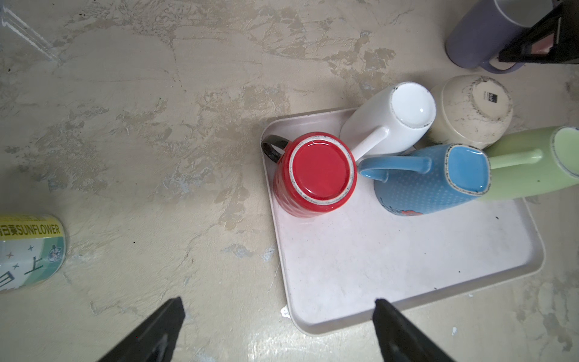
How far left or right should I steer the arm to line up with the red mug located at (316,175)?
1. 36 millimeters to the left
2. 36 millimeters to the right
2. 36 millimeters to the right

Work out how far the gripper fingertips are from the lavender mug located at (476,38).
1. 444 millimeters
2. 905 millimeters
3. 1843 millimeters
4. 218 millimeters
1. 444 millimeters

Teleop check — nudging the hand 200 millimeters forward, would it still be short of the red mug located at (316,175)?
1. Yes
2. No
2. No

